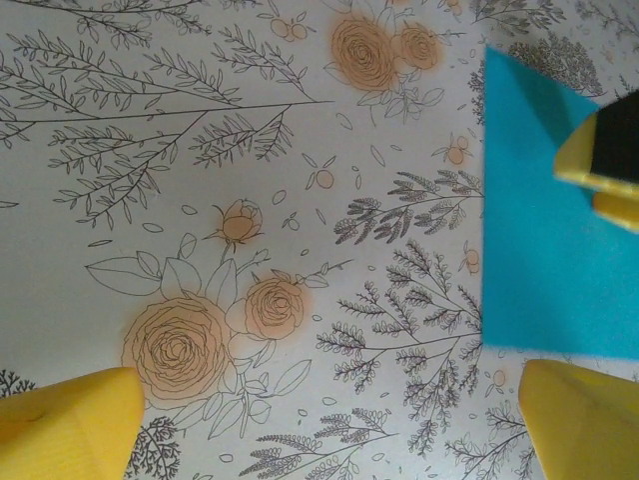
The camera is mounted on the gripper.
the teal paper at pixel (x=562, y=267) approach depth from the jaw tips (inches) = 6.1
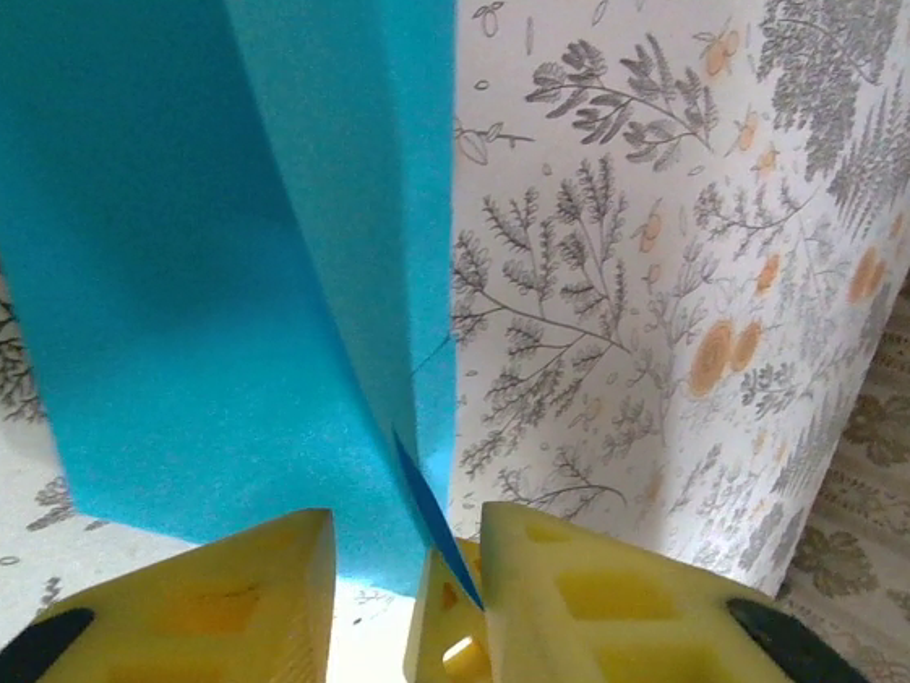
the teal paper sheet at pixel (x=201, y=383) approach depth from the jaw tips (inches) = 1.2
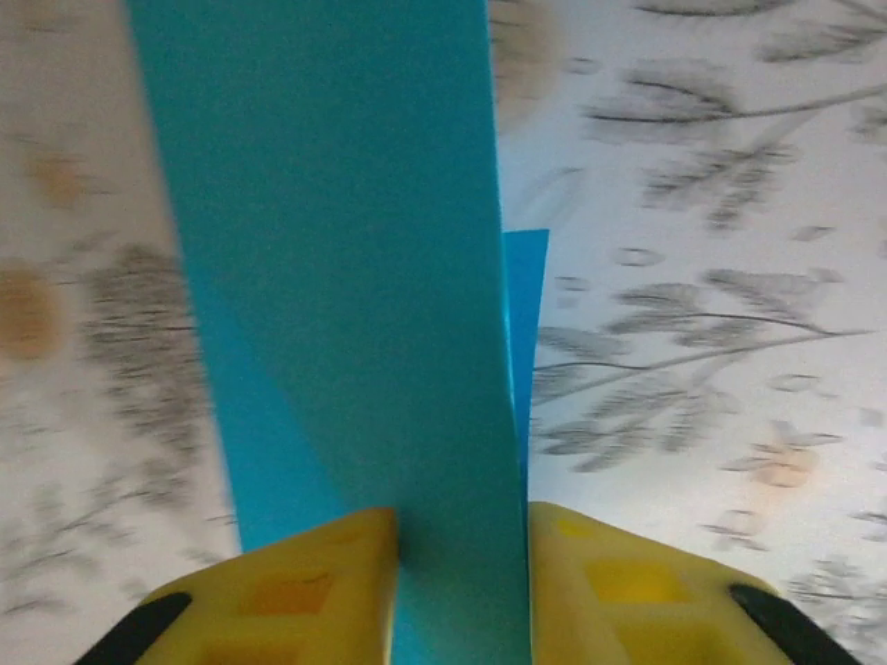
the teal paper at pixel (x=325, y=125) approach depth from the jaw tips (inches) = 2.0
